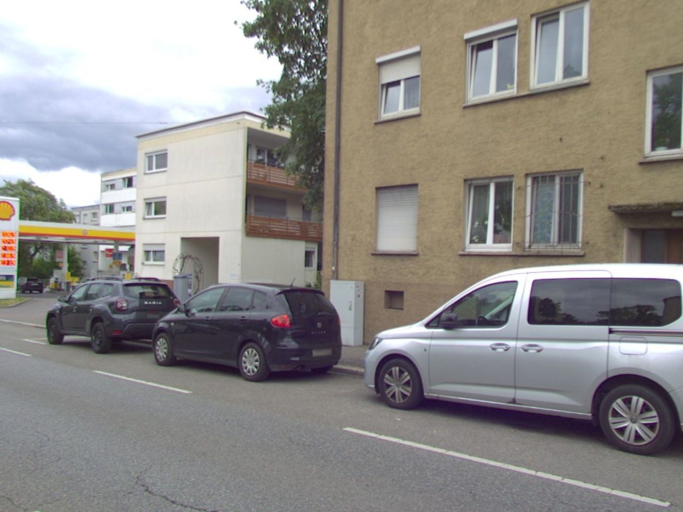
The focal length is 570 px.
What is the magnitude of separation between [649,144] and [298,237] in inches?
988

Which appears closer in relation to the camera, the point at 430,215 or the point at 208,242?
the point at 430,215

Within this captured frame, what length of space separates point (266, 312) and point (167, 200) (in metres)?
25.9

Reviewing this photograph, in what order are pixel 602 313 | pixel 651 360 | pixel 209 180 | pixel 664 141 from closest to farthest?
pixel 651 360 → pixel 602 313 → pixel 664 141 → pixel 209 180

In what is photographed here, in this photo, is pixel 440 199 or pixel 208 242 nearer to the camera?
pixel 440 199

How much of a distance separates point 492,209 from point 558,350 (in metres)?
5.85

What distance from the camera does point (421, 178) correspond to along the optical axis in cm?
1188

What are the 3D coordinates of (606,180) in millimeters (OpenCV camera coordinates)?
(4390, -1222, 9329)

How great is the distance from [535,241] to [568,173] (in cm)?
128

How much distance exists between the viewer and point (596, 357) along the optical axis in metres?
5.41

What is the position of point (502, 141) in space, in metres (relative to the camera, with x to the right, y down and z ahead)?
(3.03, -2.08, 10.65)

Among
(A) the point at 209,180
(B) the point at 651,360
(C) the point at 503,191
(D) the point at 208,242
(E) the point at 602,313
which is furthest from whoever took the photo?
(D) the point at 208,242

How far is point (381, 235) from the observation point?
1270 cm

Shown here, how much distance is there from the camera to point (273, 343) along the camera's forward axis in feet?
29.0

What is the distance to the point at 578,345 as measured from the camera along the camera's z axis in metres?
5.60

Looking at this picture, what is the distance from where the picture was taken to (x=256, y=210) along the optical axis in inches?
1242

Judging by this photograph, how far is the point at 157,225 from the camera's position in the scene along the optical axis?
111 feet

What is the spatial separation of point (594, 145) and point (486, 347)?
16.6 ft

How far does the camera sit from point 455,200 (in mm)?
11299

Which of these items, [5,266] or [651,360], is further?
[5,266]

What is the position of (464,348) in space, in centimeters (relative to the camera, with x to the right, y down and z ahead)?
(140, 102, 642)

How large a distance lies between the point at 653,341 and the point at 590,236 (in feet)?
15.4

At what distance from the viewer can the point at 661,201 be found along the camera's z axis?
8780mm
